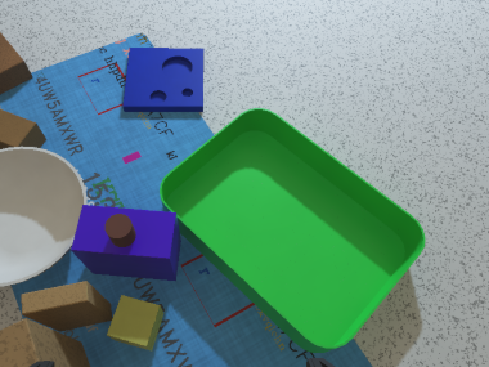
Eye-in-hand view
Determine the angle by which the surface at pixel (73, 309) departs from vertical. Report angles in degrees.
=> 1°
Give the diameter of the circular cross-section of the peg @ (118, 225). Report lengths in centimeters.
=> 2.1 cm
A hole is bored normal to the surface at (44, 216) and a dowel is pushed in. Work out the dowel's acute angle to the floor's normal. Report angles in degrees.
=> 0°
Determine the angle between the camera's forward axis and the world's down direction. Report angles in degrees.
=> 30°
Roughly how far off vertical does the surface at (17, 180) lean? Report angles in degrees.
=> 51°
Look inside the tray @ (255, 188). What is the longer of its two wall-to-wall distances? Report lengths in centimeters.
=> 21.9 cm
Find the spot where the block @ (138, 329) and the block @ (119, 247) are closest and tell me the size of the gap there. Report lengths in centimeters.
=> 2.5 cm
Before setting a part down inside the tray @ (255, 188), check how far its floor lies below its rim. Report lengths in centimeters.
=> 3.6 cm
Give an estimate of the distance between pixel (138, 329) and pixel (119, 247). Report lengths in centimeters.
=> 6.9 cm
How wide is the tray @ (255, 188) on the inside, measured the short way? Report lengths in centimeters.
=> 15.4 cm
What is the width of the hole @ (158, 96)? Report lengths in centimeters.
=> 2.0 cm
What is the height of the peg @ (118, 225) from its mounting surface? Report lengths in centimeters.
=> 2.0 cm
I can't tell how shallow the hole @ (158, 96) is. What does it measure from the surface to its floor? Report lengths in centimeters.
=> 0.5 cm
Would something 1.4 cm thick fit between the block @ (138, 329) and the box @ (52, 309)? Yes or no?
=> No
